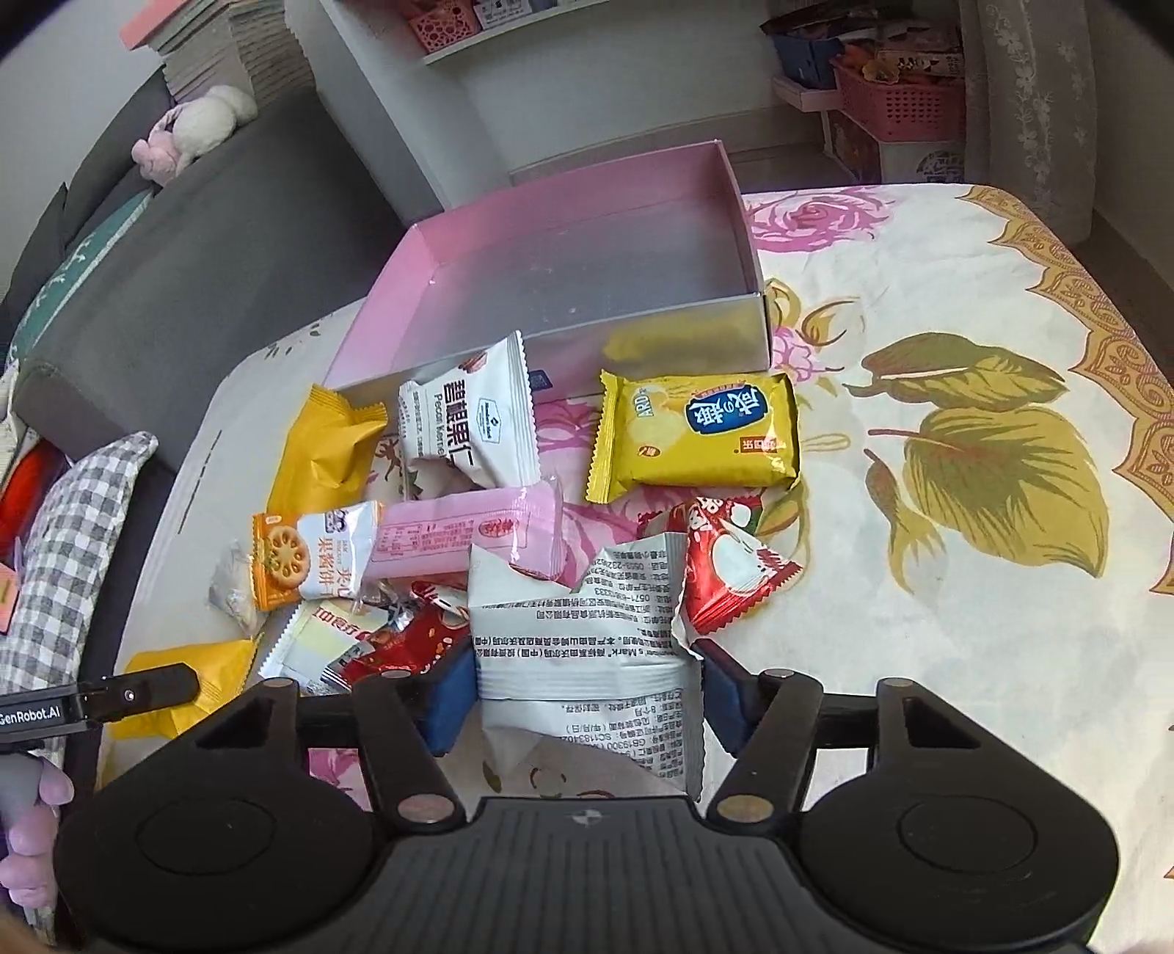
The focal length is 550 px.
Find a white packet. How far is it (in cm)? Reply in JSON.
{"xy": [470, 419], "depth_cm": 22.7}
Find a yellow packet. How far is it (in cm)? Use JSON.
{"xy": [703, 428], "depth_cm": 21.6}
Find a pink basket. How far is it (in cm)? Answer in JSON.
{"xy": [899, 114], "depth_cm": 54.8}
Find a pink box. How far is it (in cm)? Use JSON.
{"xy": [625, 266], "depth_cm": 32.4}
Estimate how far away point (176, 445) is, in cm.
50.5
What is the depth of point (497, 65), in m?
0.805
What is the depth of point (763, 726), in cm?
7.7
